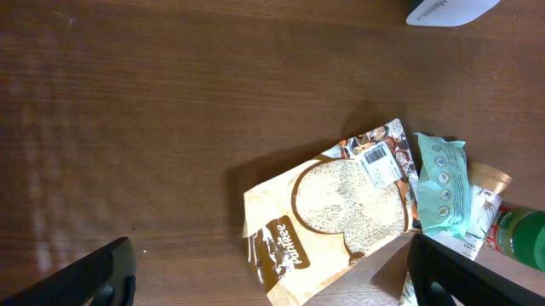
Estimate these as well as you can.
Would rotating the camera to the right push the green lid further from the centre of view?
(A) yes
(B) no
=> (B) no
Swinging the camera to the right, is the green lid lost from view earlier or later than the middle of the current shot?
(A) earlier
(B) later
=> (B) later
